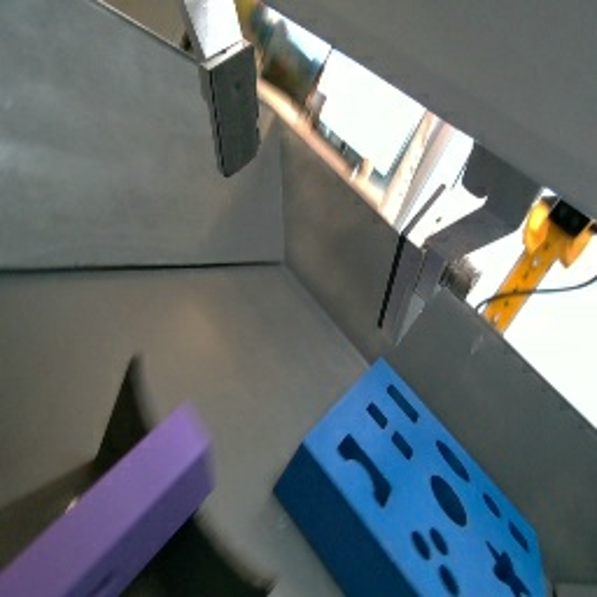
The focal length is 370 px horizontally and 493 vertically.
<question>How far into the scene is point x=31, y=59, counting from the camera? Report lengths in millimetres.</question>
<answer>315 mm</answer>
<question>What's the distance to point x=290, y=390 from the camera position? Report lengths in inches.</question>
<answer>16 in</answer>
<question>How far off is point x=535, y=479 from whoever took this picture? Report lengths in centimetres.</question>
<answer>48 cm</answer>
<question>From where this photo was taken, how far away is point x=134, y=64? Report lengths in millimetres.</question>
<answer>405 mm</answer>
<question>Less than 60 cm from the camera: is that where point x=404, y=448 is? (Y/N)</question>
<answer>Y</answer>
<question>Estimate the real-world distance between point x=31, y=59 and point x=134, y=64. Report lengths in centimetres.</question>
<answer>11 cm</answer>
